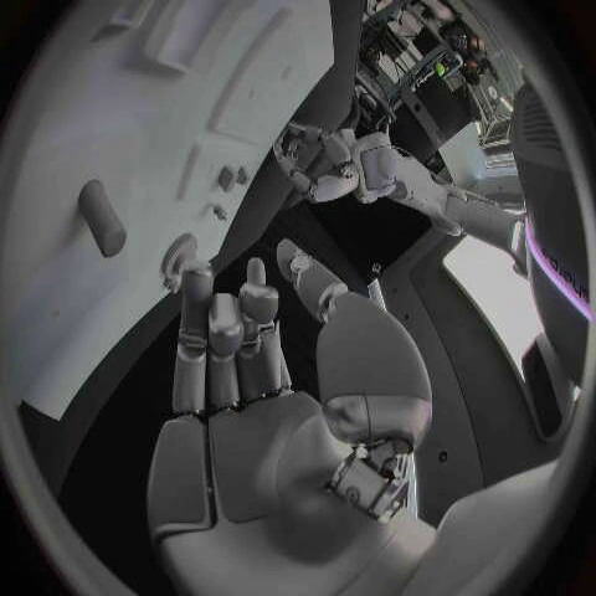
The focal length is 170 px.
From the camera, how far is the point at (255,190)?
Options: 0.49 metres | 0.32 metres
0.32 metres
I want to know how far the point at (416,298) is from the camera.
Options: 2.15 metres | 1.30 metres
2.15 metres
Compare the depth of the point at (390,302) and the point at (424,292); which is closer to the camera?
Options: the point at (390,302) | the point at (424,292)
the point at (424,292)
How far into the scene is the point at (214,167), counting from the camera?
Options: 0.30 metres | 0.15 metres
0.15 metres
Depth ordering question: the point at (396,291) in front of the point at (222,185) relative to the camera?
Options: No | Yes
No
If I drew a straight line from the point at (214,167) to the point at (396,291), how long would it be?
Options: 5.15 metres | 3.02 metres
3.02 metres
